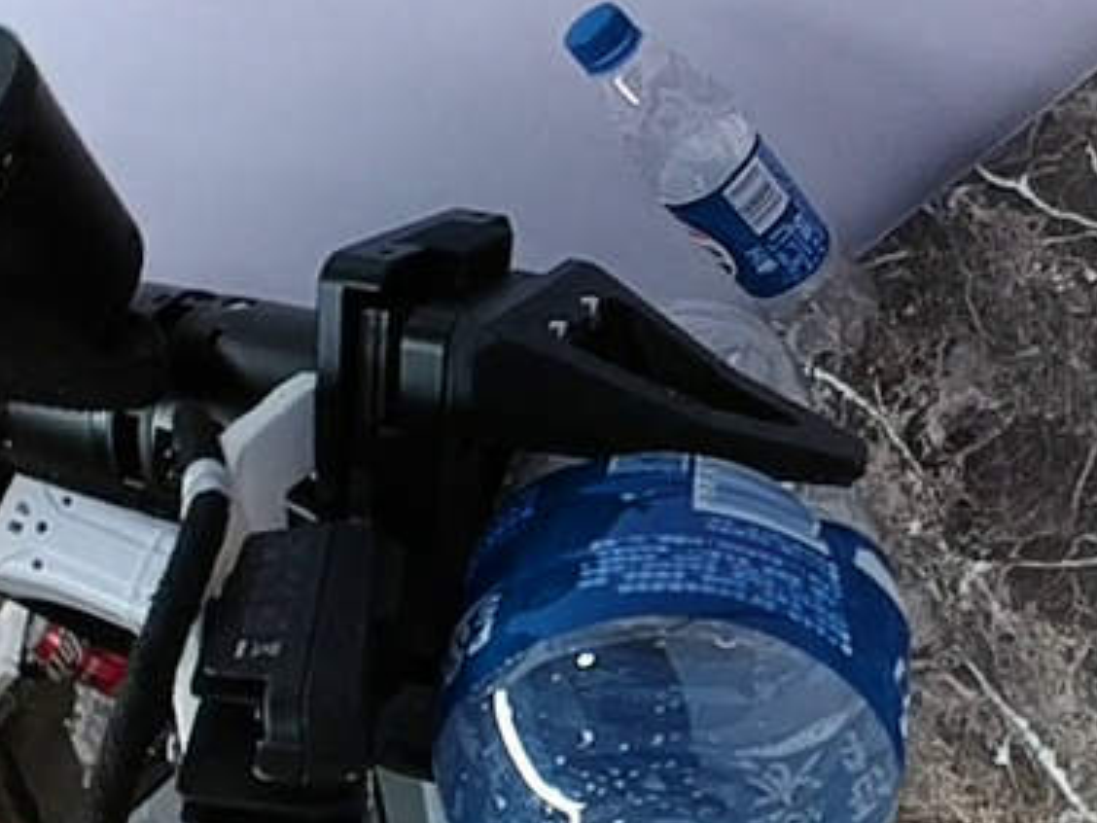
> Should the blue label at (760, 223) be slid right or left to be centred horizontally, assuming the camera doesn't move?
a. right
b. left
b
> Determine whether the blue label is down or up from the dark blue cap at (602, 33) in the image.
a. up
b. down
b
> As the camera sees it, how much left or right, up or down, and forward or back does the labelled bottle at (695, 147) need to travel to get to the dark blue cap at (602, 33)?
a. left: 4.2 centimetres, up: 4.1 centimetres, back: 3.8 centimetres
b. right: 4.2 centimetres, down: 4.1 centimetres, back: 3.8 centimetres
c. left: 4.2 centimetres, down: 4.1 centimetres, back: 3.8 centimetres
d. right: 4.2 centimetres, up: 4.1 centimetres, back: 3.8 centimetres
a
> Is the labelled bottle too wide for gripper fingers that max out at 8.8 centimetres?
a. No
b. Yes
a
